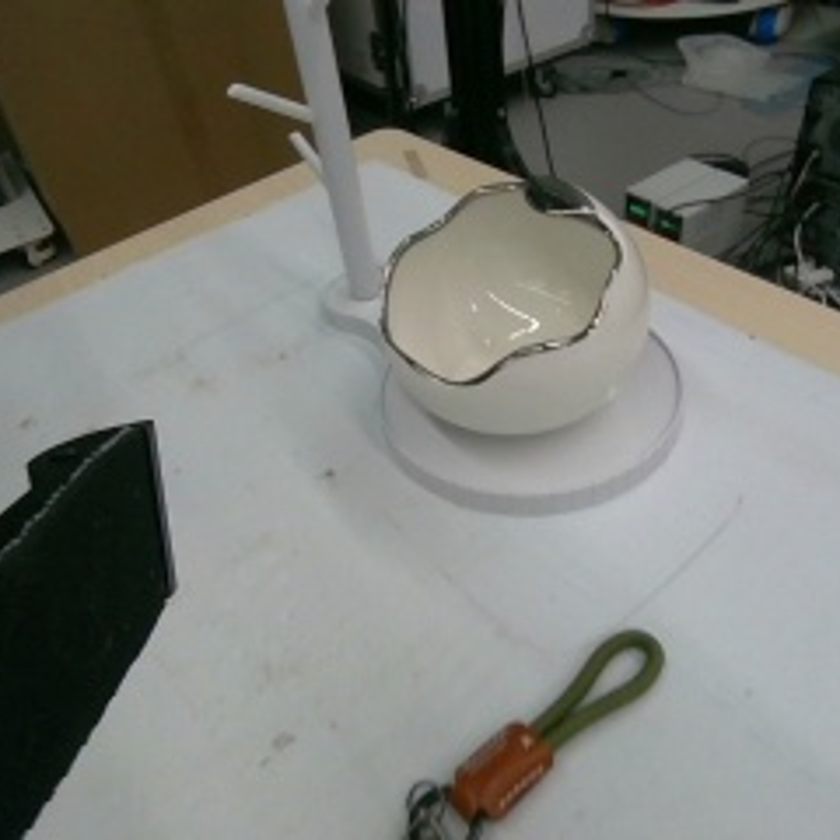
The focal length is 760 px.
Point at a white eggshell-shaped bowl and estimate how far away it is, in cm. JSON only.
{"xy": [516, 285], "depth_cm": 42.0}
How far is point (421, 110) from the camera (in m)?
2.153
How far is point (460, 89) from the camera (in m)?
1.441
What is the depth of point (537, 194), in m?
0.360
